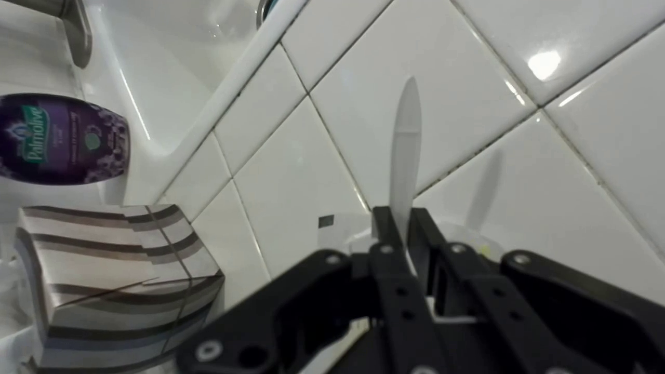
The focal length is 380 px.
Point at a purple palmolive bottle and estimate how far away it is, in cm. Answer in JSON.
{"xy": [62, 139], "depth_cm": 42.7}
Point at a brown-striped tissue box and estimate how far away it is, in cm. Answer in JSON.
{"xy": [114, 291], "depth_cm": 28.1}
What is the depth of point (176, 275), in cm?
32.2
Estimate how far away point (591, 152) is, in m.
0.175
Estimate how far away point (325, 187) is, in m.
0.277
